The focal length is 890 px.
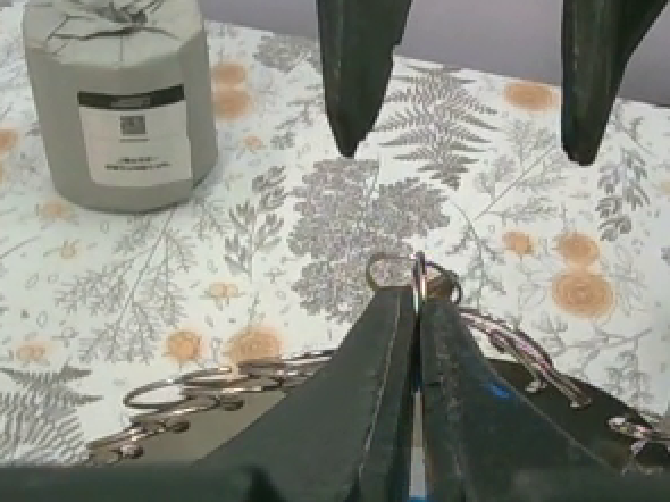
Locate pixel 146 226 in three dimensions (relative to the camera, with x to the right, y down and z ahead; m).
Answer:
(-0.118, -0.016, 0.580)

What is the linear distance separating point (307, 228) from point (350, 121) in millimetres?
424

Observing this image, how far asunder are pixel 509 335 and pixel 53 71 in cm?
30.4

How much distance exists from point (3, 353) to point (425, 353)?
1.433 ft

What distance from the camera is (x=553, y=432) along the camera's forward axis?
85mm

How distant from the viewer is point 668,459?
1.499 feet

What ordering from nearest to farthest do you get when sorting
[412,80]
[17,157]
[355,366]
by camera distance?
1. [355,366]
2. [17,157]
3. [412,80]

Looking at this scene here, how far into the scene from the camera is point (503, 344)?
51.3cm

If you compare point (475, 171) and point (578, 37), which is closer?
point (578, 37)

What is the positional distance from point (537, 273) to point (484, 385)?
47.3cm

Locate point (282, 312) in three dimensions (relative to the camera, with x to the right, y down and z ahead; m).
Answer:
(-0.029, 0.035, 0.530)

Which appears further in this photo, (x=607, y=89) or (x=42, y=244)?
(x=42, y=244)

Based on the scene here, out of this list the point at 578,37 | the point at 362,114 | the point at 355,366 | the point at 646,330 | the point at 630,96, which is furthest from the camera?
the point at 630,96

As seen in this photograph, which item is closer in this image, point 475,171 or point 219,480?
point 219,480

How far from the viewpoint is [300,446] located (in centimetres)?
8.4

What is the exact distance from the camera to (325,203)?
23.69 inches

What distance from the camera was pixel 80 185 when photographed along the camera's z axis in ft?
1.90

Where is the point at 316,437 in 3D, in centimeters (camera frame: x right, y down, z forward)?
(-0.2, 1.8, 8.7)

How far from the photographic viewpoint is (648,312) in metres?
0.54

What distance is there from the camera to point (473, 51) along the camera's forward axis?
29.95 inches

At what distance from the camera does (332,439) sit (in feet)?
0.28

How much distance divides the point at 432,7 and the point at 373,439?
701 millimetres

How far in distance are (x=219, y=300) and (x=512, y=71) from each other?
0.37 m
